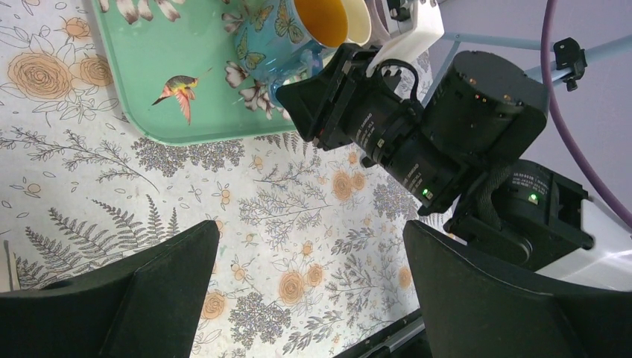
Input: Tell me how far into the scene the point at <171, 138> sits, measured from the camera.
Output: The point at <171, 138> sits about 32.2 cm away.
Input: Tell me how far into the scene the point at <156, 134> sits, measured from the camera.
Output: The point at <156, 134> sits about 31.3 cm away.
Input: Tell me how far into the scene the point at <476, 106> sits, measured from the camera.
Output: The point at <476, 106> sits about 19.5 cm away.
Input: Tell me how far into the scene the point at <449, 98> sits, measured from the camera.
Output: The point at <449, 98> sits about 20.6 cm away.
Input: Tell me how far into the scene the point at <50, 152> sits, measured from the camera.
Output: The point at <50, 152> sits about 25.7 cm away.
Input: Tell me how far into the scene the point at <415, 256> sits, measured from the camera.
Output: The point at <415, 256> sits about 13.3 cm away.
Input: Where along the depth axis is the point at <607, 36>, counting from the camera?
Output: Maybe 58.6 cm.
